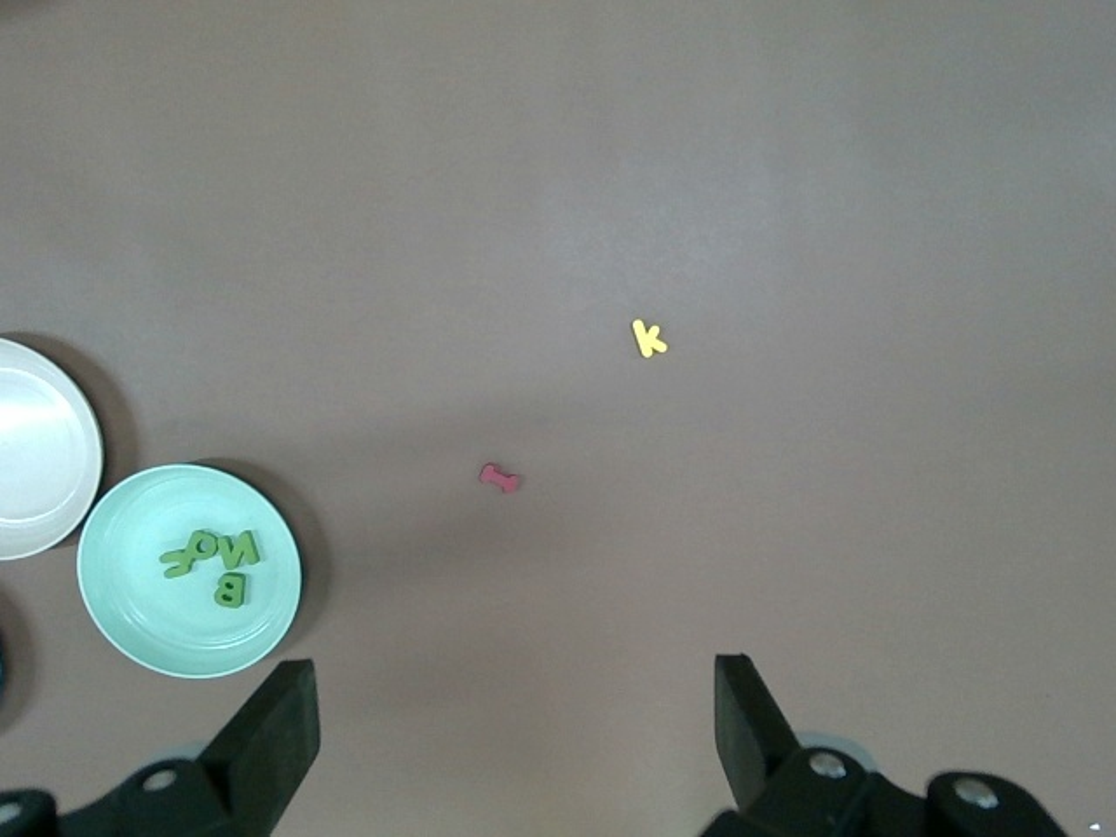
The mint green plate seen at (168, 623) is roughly 7.8 inches across.
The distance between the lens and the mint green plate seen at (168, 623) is 24.4 inches.
